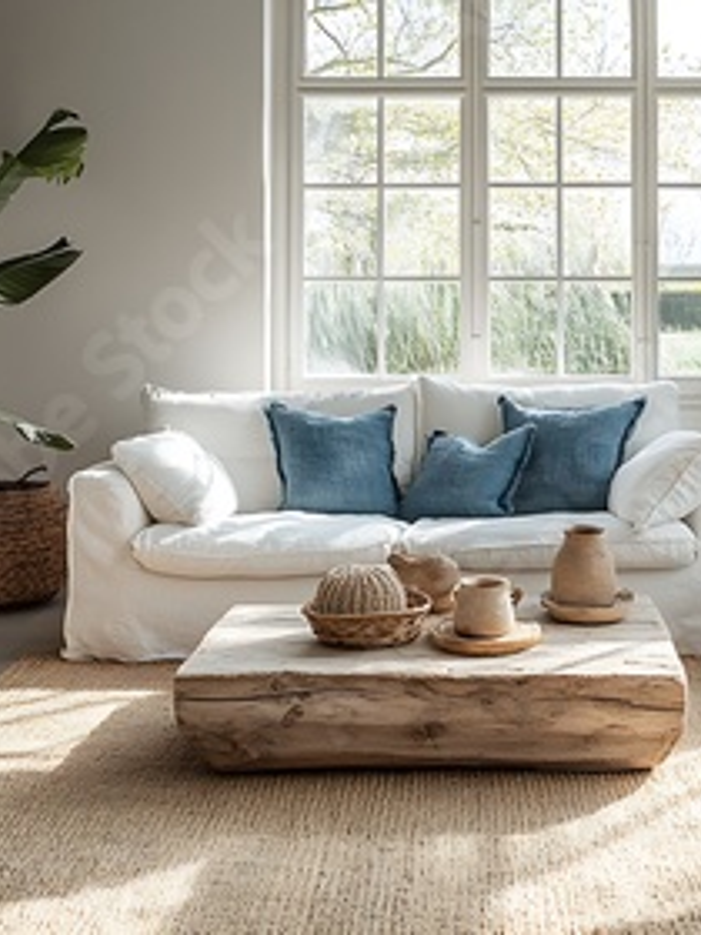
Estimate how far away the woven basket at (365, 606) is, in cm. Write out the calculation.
Edge pixels: (302, 609), (430, 608)
Real size ≈ 30.8 cm
Size in the image = √((430 - 302)² + (609 - 608)²) = 128 px
Focal length ≈ 1480 px
Distance from the camera = focal length · real size / size in the image = 1480 · 30.8 / 128 = 356.1 cm
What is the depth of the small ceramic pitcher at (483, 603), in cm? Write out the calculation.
Edge pixels: (452, 607), (515, 607)
Real size ≈ 15.1 cm
Size in the image = 515 - 452 = 63 px
Distance from the camera = focal length · real size / size in the image = 1480 · 15.1 / 63 = 354.7 cm
